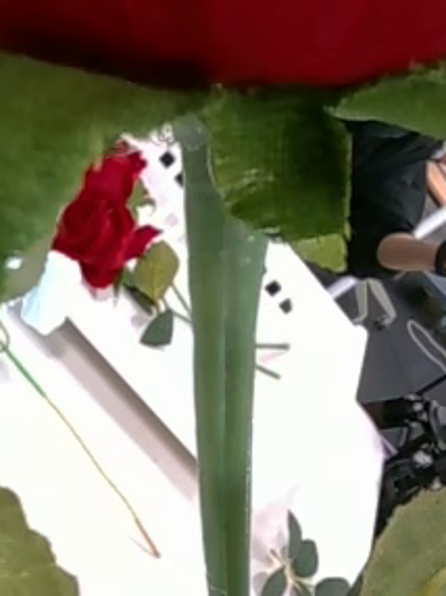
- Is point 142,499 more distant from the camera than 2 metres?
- Nope.
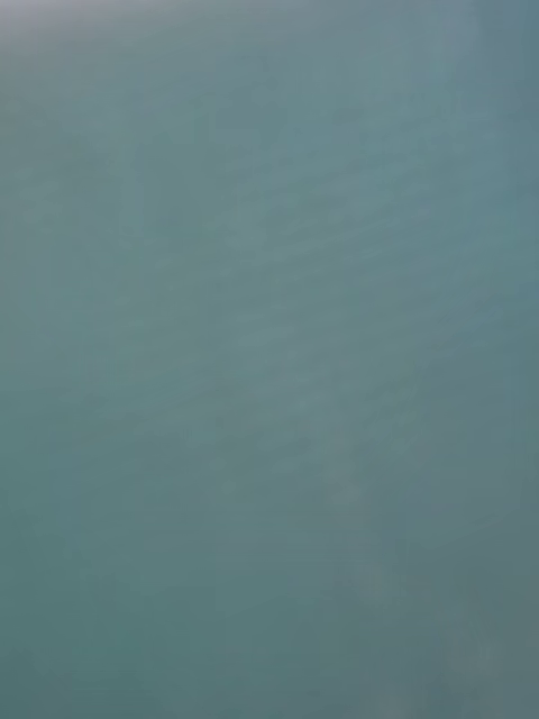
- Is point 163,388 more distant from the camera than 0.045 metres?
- Yep.
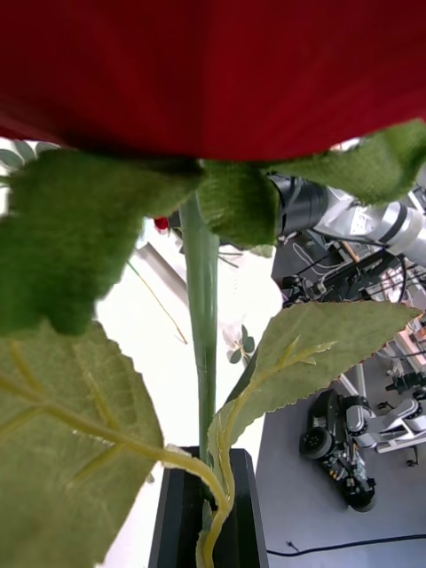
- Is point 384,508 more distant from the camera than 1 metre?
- Yep.
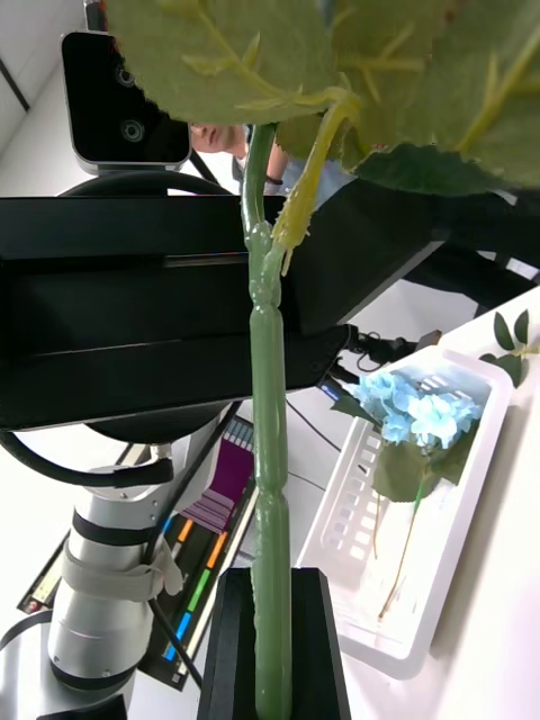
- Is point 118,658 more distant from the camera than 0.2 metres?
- Yep.
